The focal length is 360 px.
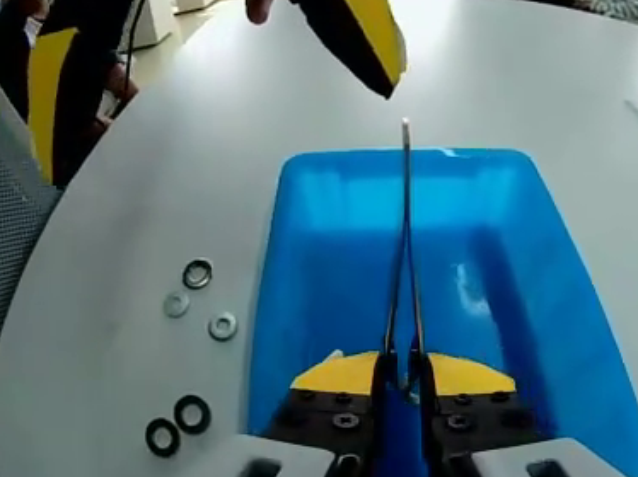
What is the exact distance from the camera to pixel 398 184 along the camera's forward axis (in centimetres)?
17.3

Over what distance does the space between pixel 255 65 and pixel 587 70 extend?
41.1cm

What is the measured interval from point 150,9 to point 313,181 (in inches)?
135.15

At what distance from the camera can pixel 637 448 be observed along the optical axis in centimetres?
6.5

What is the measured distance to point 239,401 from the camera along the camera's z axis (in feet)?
0.495

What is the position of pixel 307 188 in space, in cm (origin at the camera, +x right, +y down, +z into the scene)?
(-0.6, -2.4, 17.3)

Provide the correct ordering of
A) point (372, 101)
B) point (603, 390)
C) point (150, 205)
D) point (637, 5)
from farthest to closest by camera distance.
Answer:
point (637, 5)
point (372, 101)
point (150, 205)
point (603, 390)

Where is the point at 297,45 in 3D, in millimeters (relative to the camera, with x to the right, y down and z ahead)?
(-37, -236, 403)

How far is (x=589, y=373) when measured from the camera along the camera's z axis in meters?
0.097

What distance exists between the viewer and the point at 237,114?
30.4cm

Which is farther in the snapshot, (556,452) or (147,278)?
(147,278)

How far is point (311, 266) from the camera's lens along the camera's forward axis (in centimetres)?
18.8

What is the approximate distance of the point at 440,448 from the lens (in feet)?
0.205

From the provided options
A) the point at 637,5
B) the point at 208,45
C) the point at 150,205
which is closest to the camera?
the point at 150,205

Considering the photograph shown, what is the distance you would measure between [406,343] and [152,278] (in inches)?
5.80

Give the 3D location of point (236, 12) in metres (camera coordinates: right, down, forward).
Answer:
(-0.174, -0.395, 0.554)

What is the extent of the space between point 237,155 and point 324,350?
6.50 inches

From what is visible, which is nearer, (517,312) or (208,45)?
(517,312)

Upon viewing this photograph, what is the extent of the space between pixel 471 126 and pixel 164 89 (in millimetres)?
333

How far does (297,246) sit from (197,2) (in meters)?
4.294

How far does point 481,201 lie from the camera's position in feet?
0.579

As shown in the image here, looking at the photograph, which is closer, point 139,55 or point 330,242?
point 330,242

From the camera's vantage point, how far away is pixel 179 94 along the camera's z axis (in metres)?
0.350
